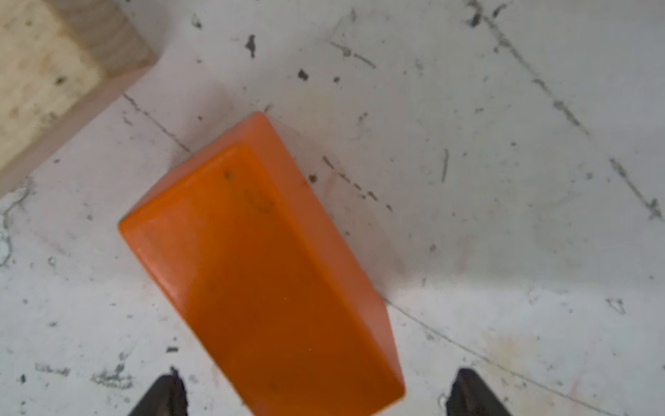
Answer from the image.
Prompt: Need to know how much deeper pixel (602, 340) is than the orange brick @ (263, 280). Measure in cm. Roughly is fine. Spell it out.
Response: four centimetres

Prompt: Tell me how far into the scene pixel (556, 228) sits, measured from the camera. Measure in cm. Roughly is fine. Spell it out.
Response: twelve centimetres

Prompt: how far away is pixel (275, 120) from the camera in this shot
Measure in cm. Roughly is fine. Spell it out.
Response: eleven centimetres

Prompt: Estimate the camera's range to pixel (338, 326). Measure in cm. Roughly is fine. Spell it out.
Response: ten centimetres

Prompt: So how far away from us is pixel (160, 371) in this picture? Measure in cm. Roughly is fine. Spell it out.
Response: thirteen centimetres

Prompt: Pixel (465, 298) is it farther from camera than pixel (196, 193)? Answer yes or no.
Response: yes

